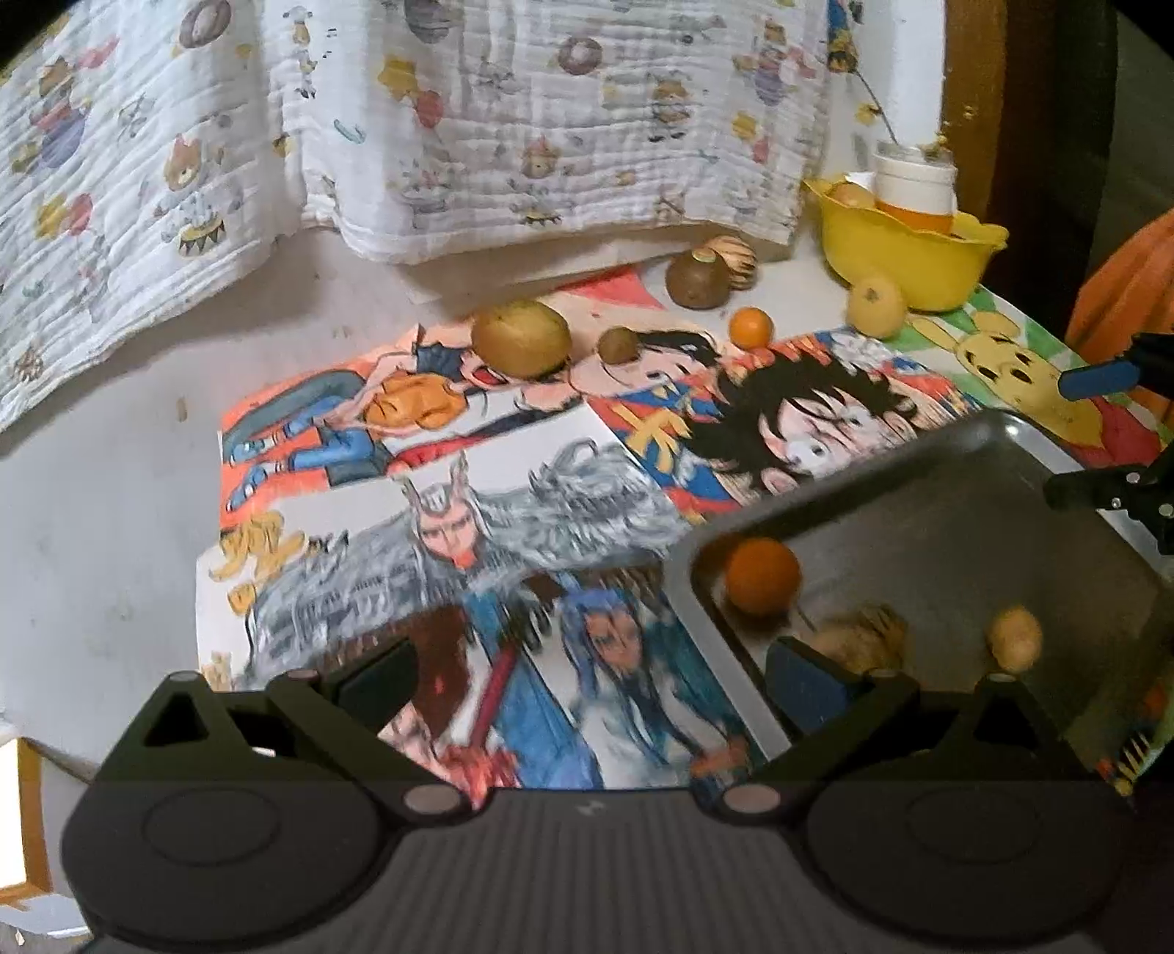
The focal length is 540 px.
Along the viewing direction, how far away is the small brown round fruit at pixel 698,276? Answer: Around 16.5 inches.
What's the spatial distance between the cartoon poster at pixel 784,415 and the yellow bowl at pixel 935,269? Answer: ~10.0 inches
Which one's further back, the cartoon poster at pixel 784,415 or the yellow bowl? Answer: The farther one is the yellow bowl.
